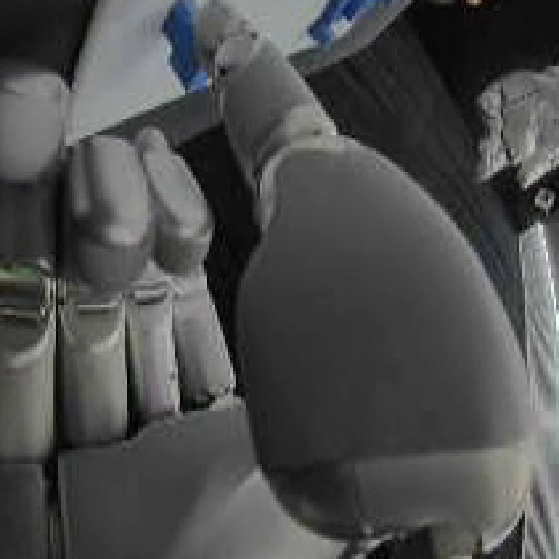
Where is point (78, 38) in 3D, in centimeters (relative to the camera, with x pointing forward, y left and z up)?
(11.0, 7.8, 7.3)

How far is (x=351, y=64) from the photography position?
1467mm

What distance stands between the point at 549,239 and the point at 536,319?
0.874 m

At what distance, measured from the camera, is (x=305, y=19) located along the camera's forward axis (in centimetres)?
25.5

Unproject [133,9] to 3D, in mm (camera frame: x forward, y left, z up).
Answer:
(107, 53, 79)

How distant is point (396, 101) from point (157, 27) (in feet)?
5.931

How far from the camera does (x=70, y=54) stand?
11.3cm

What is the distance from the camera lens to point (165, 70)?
163 millimetres

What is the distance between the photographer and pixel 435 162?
1784 millimetres

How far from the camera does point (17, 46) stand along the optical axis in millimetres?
89

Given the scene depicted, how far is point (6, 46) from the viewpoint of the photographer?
3.34 inches

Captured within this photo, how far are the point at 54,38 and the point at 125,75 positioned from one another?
4.2 cm

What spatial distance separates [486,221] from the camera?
2112 mm

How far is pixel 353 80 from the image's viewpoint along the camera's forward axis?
1.436m

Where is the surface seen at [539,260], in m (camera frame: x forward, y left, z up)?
(2.377, -1.996, 0.031)

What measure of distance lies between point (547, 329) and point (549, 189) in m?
1.290

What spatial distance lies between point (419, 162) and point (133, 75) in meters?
1.695
